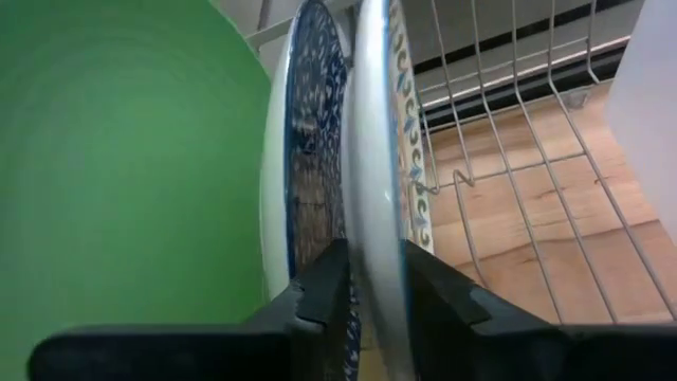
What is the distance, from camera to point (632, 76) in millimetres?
168

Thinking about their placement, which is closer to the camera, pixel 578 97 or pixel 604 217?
pixel 604 217

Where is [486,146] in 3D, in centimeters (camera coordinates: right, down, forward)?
(12.8, -4.2, 30.3)

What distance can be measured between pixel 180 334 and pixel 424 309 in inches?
2.13

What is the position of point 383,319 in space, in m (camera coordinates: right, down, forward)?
(0.010, 0.030, 0.081)

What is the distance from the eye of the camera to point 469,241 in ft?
0.88

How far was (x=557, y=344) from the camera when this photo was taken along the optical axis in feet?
0.12

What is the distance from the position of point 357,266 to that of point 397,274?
0.01 meters

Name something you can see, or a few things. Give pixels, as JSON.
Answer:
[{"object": "floral-patterned plate", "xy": [394, 159]}, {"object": "blue speckled plate", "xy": [312, 139]}]

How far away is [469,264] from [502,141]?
0.380 ft

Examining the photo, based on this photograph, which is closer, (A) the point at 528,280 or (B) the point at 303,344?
(B) the point at 303,344

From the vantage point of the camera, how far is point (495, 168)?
0.29 meters

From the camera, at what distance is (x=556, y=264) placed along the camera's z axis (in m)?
0.24

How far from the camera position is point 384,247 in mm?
81

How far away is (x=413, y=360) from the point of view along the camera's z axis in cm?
8.1

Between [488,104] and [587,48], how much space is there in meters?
0.09

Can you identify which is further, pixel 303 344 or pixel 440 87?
pixel 440 87

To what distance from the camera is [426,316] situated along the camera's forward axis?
73mm
